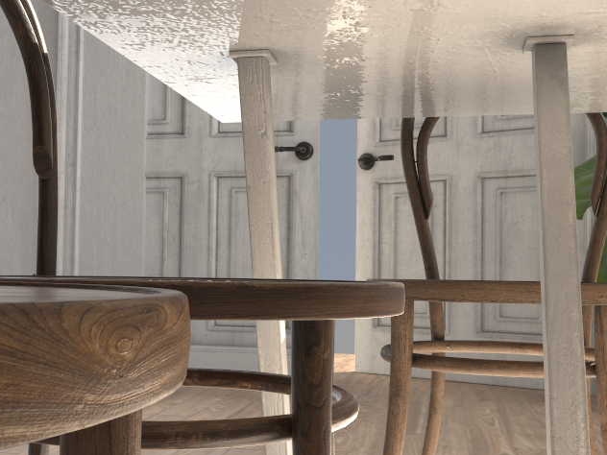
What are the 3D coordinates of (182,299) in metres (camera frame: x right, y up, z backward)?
(-0.04, -0.02, -0.26)

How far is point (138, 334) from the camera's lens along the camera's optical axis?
213 millimetres

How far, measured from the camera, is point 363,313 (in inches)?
27.9

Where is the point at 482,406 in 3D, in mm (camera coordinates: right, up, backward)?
(628, -631, -3047)

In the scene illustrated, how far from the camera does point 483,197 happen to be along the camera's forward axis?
3.73 m

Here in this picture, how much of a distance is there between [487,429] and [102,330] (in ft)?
8.32

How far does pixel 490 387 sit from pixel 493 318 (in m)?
0.29

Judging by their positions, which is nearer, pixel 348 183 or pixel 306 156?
pixel 306 156

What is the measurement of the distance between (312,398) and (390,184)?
3332mm

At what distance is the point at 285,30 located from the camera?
1029mm

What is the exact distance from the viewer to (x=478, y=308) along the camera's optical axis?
3705mm

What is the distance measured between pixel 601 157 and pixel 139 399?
1.46 m

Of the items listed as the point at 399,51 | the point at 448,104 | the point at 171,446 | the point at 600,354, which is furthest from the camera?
the point at 448,104

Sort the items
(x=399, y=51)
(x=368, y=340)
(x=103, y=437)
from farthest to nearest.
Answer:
(x=368, y=340) → (x=399, y=51) → (x=103, y=437)

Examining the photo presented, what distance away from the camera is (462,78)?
1.28 meters

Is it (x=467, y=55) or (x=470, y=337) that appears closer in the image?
(x=467, y=55)

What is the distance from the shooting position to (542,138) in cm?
102

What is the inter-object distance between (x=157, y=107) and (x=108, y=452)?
142 inches

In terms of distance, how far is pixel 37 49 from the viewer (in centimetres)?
102

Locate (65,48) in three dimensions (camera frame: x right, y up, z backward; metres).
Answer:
(-1.09, 0.82, -3.85)

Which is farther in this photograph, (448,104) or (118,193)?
(118,193)

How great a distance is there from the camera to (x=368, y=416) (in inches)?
109

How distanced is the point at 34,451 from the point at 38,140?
0.36 meters
